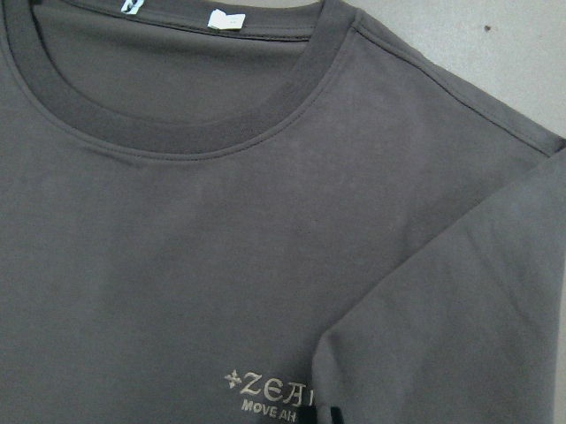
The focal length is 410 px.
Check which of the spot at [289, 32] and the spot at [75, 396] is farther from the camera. spot at [289, 32]
